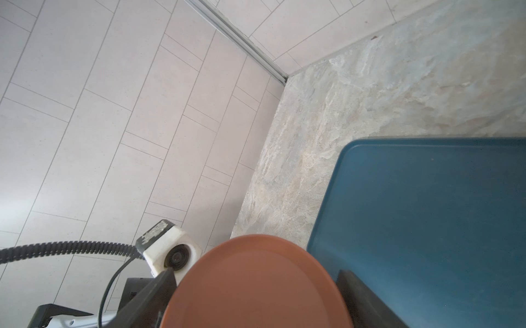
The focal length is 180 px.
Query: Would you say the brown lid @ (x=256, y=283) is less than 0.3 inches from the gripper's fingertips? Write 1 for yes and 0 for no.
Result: 0
